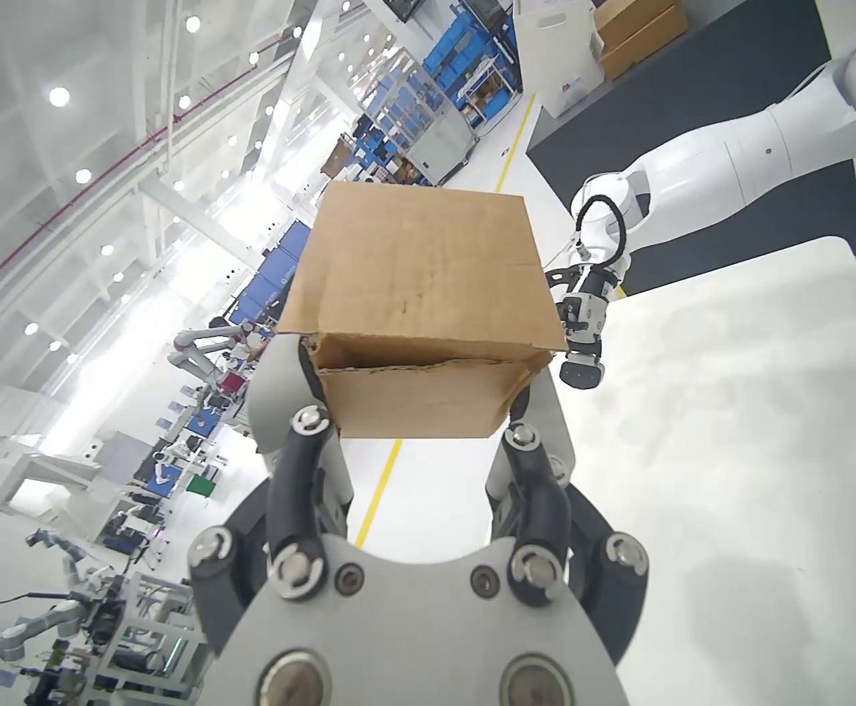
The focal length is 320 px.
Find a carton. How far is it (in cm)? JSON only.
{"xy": [414, 267], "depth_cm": 10.0}
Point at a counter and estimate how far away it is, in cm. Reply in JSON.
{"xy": [736, 401], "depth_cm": 44.7}
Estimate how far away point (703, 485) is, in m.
0.426
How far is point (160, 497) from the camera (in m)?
6.264
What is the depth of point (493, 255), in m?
0.106
